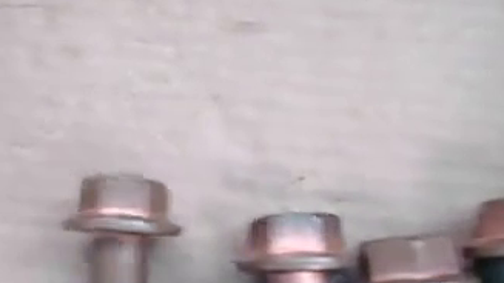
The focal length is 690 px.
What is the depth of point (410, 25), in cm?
13.4
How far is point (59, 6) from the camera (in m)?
0.147
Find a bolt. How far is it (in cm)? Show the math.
Position in the image: (292, 253)
Edge pixels: (241, 256), (344, 256)
Apparent size = 344 - 241 = 103 px
Actual size ≈ 1.8 cm
Depth = focal length × actual size / apparent size = 690 × 1.8 / 103 = 12.1 cm
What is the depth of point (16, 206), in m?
0.145
